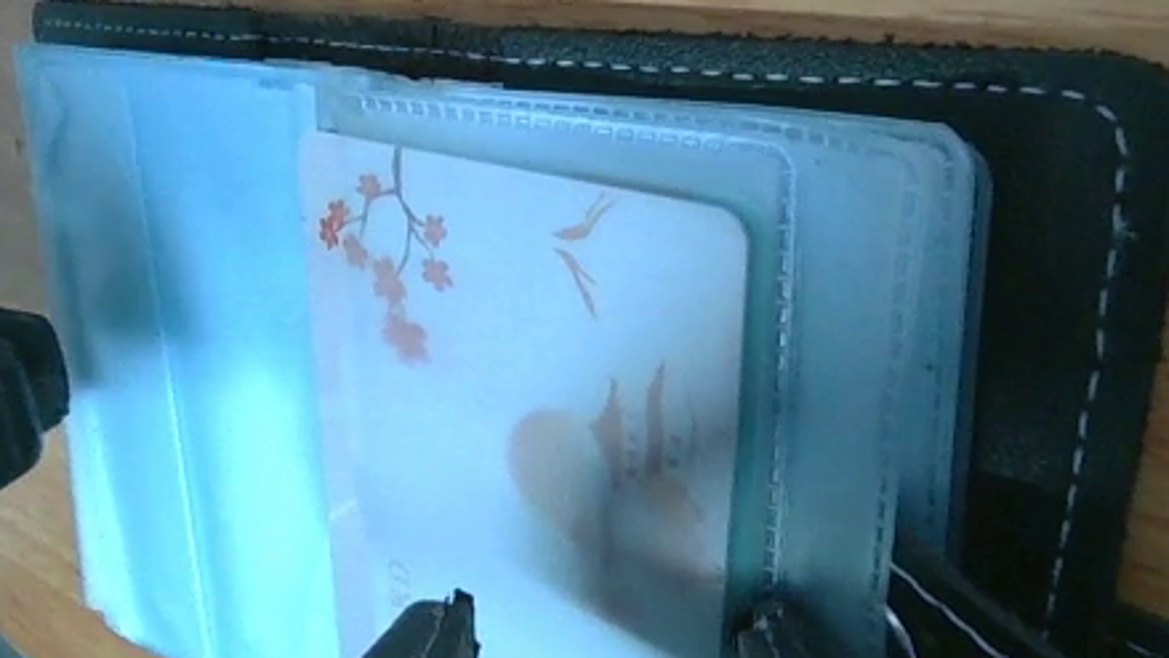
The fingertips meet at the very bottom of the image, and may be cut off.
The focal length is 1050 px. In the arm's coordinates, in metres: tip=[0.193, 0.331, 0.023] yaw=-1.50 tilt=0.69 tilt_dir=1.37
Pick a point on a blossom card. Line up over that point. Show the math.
Blossom card: at (531, 331)
Spot straight below the gripper: (637, 630)
Error right in the image ≈ -0.012 m
Error up in the image ≈ 0.028 m
Image right, in the arm's axes = (cos(yaw), sin(yaw)) = (cos(-1.50), sin(-1.50)) = (0.071, -0.997)
Image up, in the arm's axes = (-sin(yaw), cos(yaw)) = (0.997, 0.071)
Move = error right × image right + error up × image up = -0.012 × (0.071, -0.997) + 0.028 × (0.997, 0.071) = (0.027, 0.014) m
Goal = tip + move = (0.193, 0.331) + (0.027, 0.014) = (0.220, 0.345) m
Distance to move = √(0.027² + 0.014²) = 0.030 m
Lined up before the move (within 0.02 m)? 0.030 ≥ 0.02, so no
